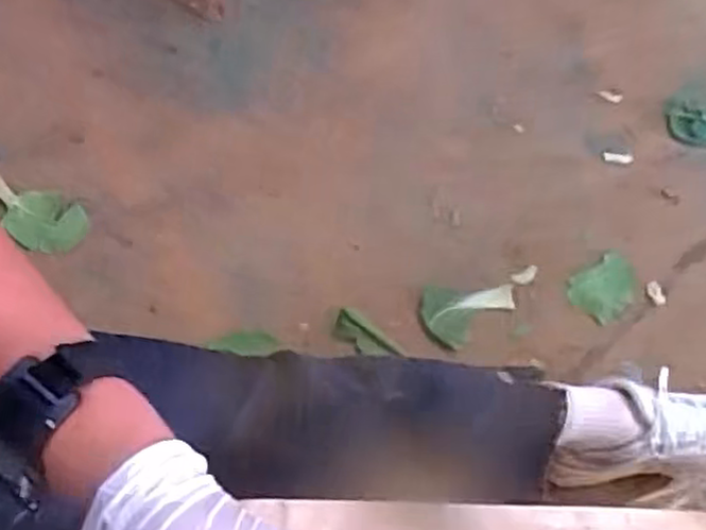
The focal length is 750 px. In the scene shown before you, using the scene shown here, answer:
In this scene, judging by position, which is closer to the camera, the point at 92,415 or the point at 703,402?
the point at 92,415

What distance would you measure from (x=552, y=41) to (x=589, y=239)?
15.11 inches

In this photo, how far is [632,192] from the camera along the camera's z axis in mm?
1049

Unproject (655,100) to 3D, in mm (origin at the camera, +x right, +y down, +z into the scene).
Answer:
(413, -228, 1145)

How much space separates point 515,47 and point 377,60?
0.811 ft

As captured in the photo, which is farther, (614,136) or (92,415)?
(614,136)

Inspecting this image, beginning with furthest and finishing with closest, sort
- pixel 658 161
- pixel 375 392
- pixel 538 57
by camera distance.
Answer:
pixel 538 57, pixel 658 161, pixel 375 392

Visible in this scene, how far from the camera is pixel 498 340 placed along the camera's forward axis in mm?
922

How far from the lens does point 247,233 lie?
0.94 meters

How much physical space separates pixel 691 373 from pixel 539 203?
0.893 feet

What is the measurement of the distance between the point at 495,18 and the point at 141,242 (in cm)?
70.0

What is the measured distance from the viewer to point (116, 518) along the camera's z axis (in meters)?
0.28

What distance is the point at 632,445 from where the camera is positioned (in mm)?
768

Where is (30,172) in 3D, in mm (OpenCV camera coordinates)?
(-422, -121, 930)

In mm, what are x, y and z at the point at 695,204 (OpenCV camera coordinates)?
(427, -74, 1045)

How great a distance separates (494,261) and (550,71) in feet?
1.20

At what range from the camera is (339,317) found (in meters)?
0.89

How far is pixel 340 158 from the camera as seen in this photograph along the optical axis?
107.2 cm

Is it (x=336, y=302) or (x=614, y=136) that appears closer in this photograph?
(x=336, y=302)

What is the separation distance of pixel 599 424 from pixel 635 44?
2.194 ft

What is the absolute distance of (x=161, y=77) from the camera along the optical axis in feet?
3.54

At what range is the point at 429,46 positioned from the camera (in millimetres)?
1102

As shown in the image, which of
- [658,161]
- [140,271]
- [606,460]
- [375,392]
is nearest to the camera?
[375,392]
